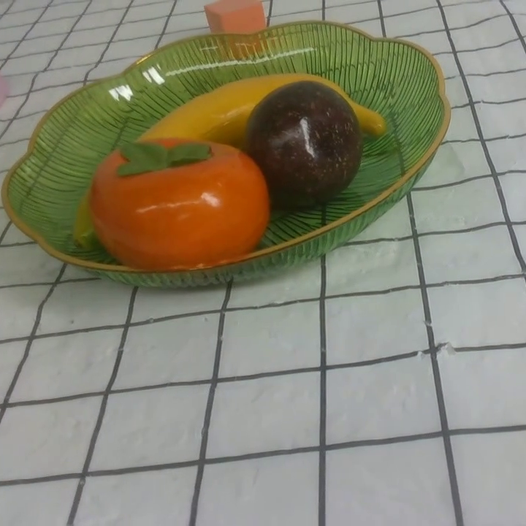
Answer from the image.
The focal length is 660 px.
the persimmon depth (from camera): 28.6 centimeters.
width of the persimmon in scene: 8.0 centimeters.
